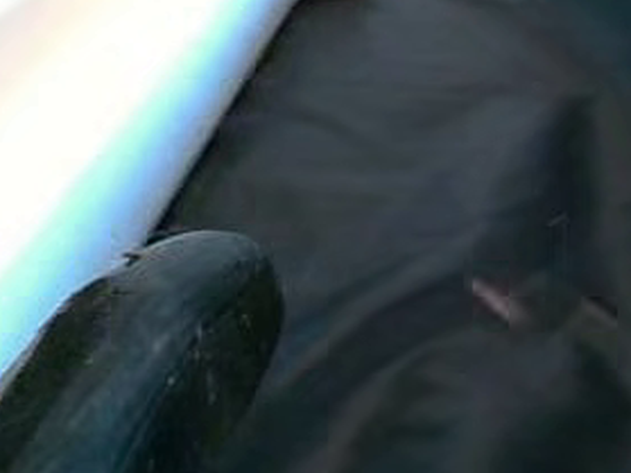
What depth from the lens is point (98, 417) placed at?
0.069m

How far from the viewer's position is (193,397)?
79 millimetres

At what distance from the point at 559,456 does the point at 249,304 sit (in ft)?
0.247

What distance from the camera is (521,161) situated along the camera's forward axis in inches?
8.61

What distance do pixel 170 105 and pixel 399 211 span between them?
0.054 metres

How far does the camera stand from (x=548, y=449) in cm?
14.6

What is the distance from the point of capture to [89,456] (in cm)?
6.6

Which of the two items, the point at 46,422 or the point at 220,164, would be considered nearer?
the point at 46,422

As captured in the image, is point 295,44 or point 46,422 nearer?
point 46,422

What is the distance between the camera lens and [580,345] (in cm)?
16.8

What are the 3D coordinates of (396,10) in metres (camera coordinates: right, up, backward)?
(0.026, 0.073, -0.287)

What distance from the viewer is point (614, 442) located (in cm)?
14.7

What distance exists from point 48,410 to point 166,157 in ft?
0.436

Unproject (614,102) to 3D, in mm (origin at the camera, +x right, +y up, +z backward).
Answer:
(81, 37, -238)

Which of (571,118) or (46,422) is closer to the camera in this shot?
(46,422)

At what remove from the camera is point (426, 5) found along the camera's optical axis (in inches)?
11.46

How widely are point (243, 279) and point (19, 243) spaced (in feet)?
0.250

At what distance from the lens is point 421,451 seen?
147 mm

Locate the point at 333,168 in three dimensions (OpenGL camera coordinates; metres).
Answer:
(0.005, 0.016, -0.214)

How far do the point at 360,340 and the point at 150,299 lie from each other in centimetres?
9.2

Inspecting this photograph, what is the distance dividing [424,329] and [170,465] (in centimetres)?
10.2
